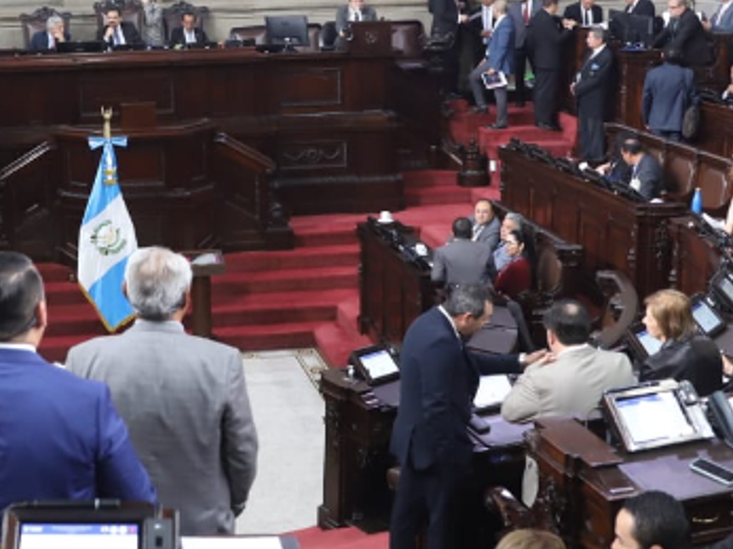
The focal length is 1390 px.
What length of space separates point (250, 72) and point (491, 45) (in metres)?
3.03

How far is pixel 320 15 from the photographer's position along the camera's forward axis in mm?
16947

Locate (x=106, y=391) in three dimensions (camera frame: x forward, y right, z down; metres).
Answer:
(3.33, -0.62, 0.28)

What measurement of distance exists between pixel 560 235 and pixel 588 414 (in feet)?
19.1

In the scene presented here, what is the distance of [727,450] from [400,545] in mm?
1495

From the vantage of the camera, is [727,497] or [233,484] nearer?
[233,484]

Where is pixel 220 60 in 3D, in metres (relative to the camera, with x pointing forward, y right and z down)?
(12.68, -1.34, -1.97)

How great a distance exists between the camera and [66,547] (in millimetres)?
3087

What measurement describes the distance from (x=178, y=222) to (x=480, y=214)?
2.93 meters

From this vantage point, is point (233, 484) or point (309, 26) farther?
point (309, 26)

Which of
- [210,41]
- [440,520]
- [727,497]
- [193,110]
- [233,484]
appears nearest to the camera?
[233,484]

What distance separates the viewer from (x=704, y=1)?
17.5m

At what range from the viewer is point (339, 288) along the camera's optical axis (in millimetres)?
11851

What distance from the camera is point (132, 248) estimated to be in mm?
9417

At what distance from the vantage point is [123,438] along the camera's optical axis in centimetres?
333

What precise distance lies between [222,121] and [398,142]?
1.80m

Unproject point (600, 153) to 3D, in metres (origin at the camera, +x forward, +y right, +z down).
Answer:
(13.11, 2.10, -1.12)

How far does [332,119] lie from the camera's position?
12.9 meters

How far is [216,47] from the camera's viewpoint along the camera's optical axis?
524 inches

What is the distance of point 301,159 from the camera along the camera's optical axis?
1294 centimetres

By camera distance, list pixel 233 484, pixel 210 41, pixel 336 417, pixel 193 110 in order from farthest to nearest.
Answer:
pixel 210 41, pixel 193 110, pixel 336 417, pixel 233 484

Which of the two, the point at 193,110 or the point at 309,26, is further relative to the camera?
the point at 309,26

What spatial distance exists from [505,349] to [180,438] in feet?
14.2
